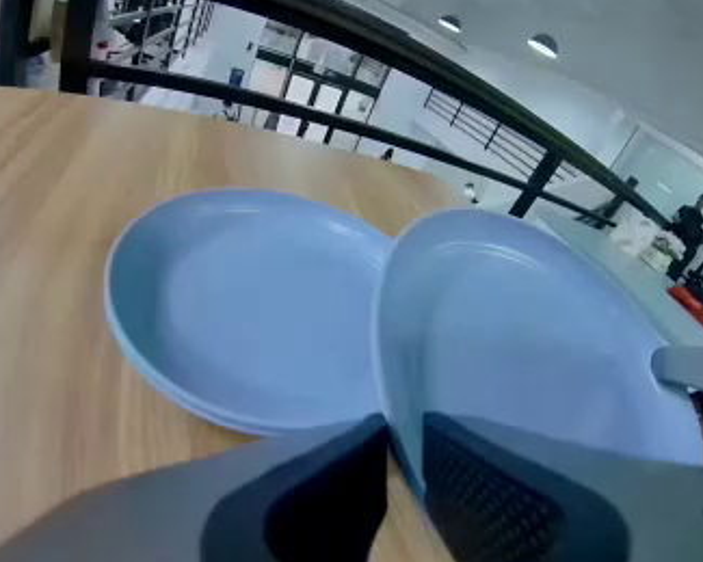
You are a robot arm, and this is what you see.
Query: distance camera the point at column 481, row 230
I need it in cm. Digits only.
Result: 18.6
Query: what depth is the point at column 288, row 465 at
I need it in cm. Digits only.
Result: 7.4
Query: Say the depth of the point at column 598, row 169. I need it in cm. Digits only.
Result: 107.4
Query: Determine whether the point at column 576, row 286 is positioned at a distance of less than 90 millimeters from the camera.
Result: No
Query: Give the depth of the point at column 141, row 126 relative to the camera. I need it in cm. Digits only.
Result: 40.1
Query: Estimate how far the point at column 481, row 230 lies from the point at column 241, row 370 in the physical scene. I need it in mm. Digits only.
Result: 175
